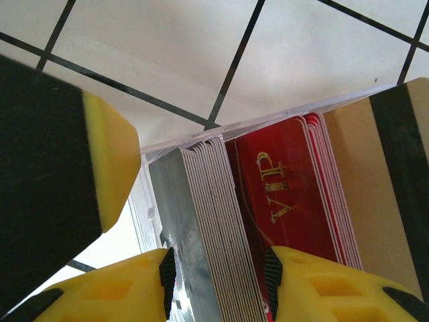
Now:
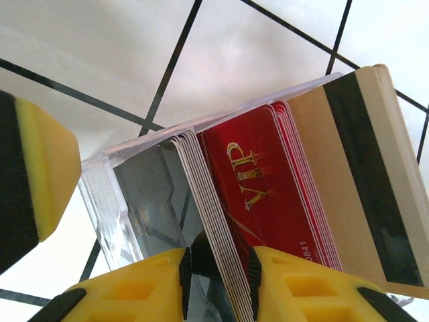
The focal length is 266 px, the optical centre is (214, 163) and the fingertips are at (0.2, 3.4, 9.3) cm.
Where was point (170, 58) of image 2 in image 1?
[234, 56]
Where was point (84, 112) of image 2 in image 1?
[154, 114]
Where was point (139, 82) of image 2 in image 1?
[203, 83]
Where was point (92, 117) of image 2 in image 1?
[160, 119]
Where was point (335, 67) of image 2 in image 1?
[415, 58]
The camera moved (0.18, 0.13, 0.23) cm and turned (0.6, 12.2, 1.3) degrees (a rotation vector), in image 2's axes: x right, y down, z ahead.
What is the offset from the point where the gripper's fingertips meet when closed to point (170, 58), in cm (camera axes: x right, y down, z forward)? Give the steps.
Match in image 1: (234, 56)
Lens distortion: small
Corrected for the turn = (234, 56) rotated by (-0.6, -12.2, -1.3) degrees = (175, 59)
Shift in x = 175 - 170 = 5 px, too small to triangulate
Depth ≈ 15.2 cm
Right of the camera = (x - centre x) * depth / focal length = (170 - 214) * 15.2 / 266 = -2.5 cm
Down from the camera = (y - centre y) * depth / focal length = (58 - 163) * 15.2 / 266 = -6.0 cm
From the fingertips = (right, down, depth) - fingertips = (-2.5, -6.0, 15.2) - (0.2, 3.4, 9.3) = (-2.7, -9.4, 5.9) cm
Between the fingers? no
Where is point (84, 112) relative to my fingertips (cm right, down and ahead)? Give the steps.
Match in image 1: (154, 114)
Lens distortion: small
Corrected for the turn = (154, 114) rotated by (-0.6, -12.2, -1.3) degrees = (89, 115)
Shift in x = 89 - 84 = 5 px, too small to triangulate
Depth ≈ 13.6 cm
Right of the camera = (x - centre x) * depth / focal length = (84 - 214) * 13.6 / 266 = -6.6 cm
Down from the camera = (y - centre y) * depth / focal length = (112 - 163) * 13.6 / 266 = -2.6 cm
From the fingertips = (right, down, depth) - fingertips = (-6.6, -2.6, 13.6) - (0.2, 3.4, 9.3) = (-6.8, -6.0, 4.3) cm
Between the fingers? no
